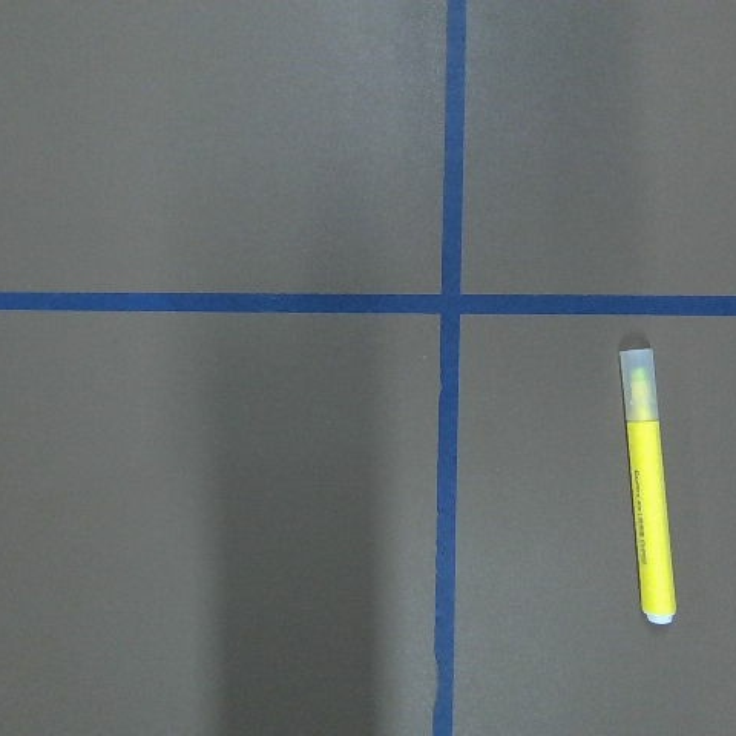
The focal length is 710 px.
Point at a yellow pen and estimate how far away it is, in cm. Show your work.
Location: (646, 489)
Edge pixels: (636, 345), (660, 623)
Span in the image = sqrt((660 - 636)**2 + (623 - 345)**2) = 279 px
True span ~ 13.5 cm
Depth = focal length * true span / span in the image = 710 * 13.5 / 279 = 34.4 cm
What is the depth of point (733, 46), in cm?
35.8
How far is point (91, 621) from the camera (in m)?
0.382
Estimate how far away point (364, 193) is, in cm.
37.4
